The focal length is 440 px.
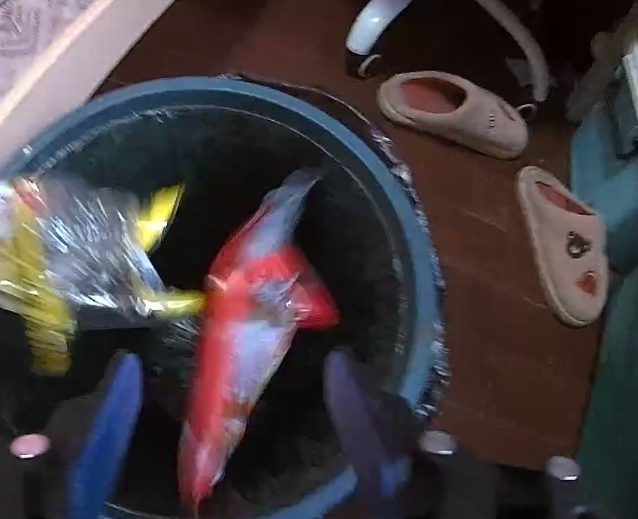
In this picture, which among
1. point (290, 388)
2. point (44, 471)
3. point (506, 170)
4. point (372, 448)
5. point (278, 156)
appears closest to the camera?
point (44, 471)

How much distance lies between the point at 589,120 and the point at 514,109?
148 mm

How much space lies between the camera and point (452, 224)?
0.611 metres

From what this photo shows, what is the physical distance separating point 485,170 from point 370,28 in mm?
280

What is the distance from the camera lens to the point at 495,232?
0.621m

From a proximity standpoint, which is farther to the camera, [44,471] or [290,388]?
[290,388]

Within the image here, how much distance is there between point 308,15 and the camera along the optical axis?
734mm

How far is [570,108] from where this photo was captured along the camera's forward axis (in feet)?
2.417

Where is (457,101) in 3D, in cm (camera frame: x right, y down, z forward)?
(23.0, -24.6, 65.8)

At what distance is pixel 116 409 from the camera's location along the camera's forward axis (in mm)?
87

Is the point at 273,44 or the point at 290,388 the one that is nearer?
the point at 290,388

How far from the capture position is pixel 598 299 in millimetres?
560

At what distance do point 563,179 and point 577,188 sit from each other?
37mm

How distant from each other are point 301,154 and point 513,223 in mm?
464

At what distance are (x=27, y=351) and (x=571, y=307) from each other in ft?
2.097

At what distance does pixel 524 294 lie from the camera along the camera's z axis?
59.1 centimetres

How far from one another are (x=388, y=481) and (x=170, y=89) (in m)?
0.262

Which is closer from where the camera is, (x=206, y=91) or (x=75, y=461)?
(x=75, y=461)

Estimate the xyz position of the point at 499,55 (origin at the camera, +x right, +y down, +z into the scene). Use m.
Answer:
(0.385, -0.401, 0.786)

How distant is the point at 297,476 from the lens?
0.219 meters

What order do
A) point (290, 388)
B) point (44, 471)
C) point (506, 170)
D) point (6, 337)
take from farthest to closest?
point (506, 170) → point (290, 388) → point (6, 337) → point (44, 471)

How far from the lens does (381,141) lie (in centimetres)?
26.8

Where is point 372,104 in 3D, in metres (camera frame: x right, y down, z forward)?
(0.091, -0.240, 0.668)
